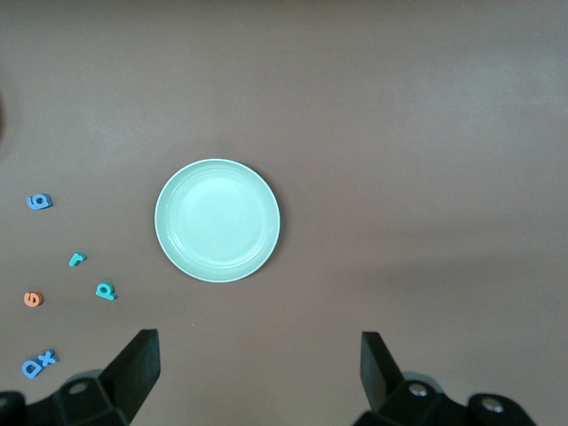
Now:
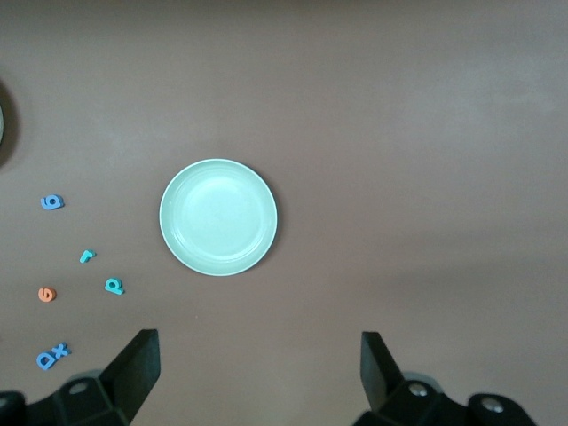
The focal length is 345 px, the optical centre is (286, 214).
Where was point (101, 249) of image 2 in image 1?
[92, 252]
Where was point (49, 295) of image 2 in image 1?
[35, 299]
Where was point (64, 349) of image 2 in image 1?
[51, 356]
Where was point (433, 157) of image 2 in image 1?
[445, 161]
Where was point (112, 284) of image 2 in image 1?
[103, 289]
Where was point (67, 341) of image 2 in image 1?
[55, 348]
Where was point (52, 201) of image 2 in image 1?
[39, 201]
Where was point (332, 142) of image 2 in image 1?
[339, 143]
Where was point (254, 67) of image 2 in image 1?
[257, 62]
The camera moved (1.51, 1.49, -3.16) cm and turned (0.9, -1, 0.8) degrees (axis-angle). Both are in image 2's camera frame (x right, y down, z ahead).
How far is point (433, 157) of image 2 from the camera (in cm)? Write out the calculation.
Same point in image 1: (445, 161)
Lens distortion: small
With the camera's turn undone = (445, 161) rotated by (-0.9, 1, -0.8) degrees = (451, 164)
Disparity in x = 451 - 433 = 18 px
Pixels from centre = 451 - 286 = 165 px
Depth = (focal length * move right - pixels from centre * move ahead) / disparity = (345 * 1.51 - 165 * (-3.16)) / 18 = (520.95 - (-521.4)) / 18 = 1042.35 / 18 = 57.9 cm
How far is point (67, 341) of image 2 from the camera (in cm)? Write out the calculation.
Same point in image 1: (55, 348)
Lens distortion: small
With the camera's turn undone = (55, 348) rotated by (-0.9, 1, -0.8) degrees = (64, 356)
Disparity in y = 356 - 341 = 15 px
Pixels from centre = 356 - 214 = 142 px
Depth = (focal length * move down - pixels from centre * move ahead) / disparity = (345 * 1.49 - 142 * (-3.16)) / 15 = (514.05 - (-448.72)) / 15 = 962.77 / 15 = 64.2 cm
